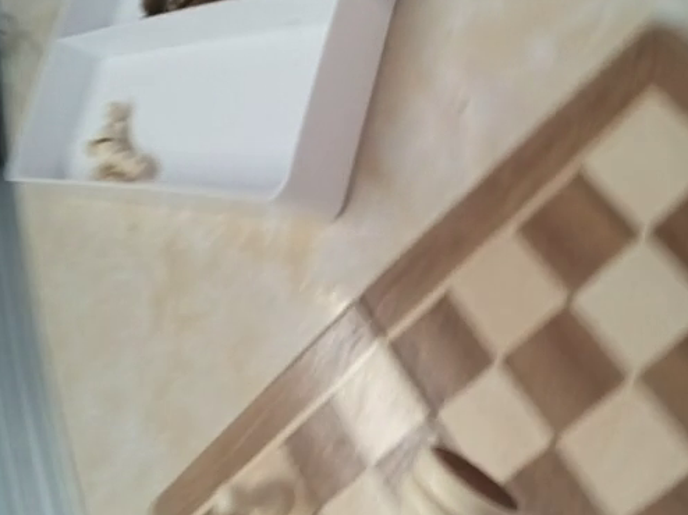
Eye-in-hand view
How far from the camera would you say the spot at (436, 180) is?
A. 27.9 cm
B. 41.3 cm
A
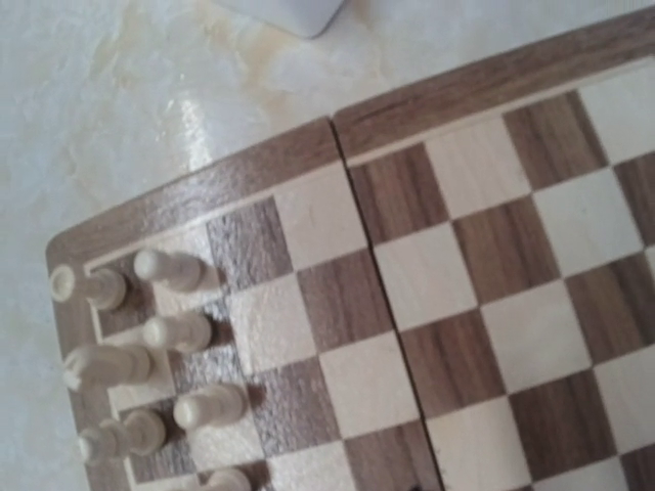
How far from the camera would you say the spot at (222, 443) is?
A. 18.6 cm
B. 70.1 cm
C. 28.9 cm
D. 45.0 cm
A
